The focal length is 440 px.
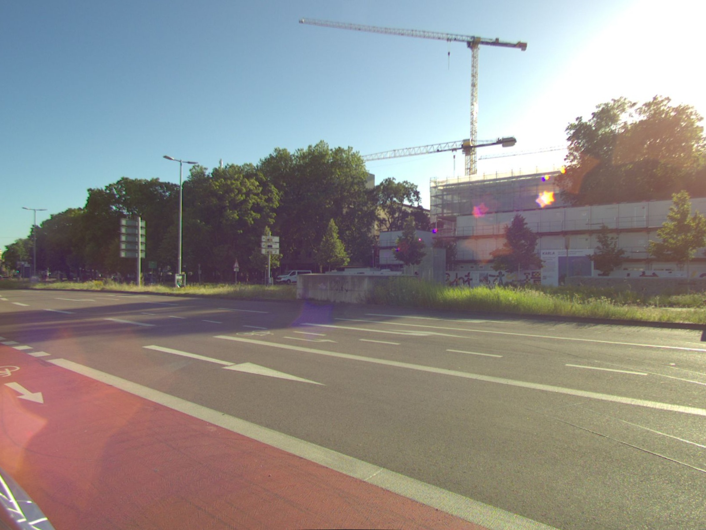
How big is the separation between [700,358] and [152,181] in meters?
81.9

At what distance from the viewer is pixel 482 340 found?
881cm

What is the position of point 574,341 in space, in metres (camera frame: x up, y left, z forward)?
(-1.41, -4.21, 8.38)

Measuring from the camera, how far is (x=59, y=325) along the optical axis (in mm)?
12587

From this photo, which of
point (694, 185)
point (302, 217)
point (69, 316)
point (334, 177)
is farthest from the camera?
point (334, 177)

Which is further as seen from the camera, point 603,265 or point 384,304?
point 603,265

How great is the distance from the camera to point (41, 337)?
10.2 meters

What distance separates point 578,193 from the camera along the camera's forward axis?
63262 millimetres

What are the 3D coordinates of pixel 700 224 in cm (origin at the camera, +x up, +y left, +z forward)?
(211, -1858, 2364)

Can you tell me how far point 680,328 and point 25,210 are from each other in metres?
58.0

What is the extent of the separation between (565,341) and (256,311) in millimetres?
10510

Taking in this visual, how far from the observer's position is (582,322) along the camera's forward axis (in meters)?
11.2

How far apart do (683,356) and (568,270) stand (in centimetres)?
4107

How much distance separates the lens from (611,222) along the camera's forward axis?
144ft

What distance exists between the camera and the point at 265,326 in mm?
11522

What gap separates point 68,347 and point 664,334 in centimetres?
1229

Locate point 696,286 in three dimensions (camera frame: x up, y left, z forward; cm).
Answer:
(-111, -1839, 2364)

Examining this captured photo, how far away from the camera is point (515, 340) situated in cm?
870

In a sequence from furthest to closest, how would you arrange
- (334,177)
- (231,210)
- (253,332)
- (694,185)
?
1. (334,177)
2. (231,210)
3. (694,185)
4. (253,332)

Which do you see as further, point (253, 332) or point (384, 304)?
point (384, 304)

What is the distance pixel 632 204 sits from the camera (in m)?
42.9

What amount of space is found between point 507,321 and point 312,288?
8811 millimetres

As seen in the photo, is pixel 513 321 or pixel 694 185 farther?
pixel 694 185
